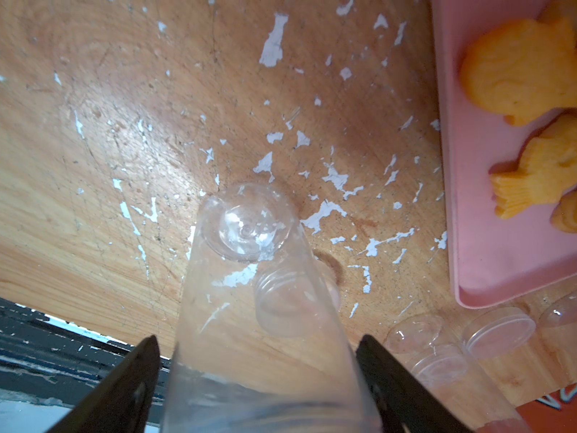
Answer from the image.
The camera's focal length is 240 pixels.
Input: So how far away from us is the pink tray at (508, 257) in this picture?
Output: 19.7cm
Input: Do you need to move left to be aligned with the pink tray at (508, 257)? Answer yes or no.
Output: No
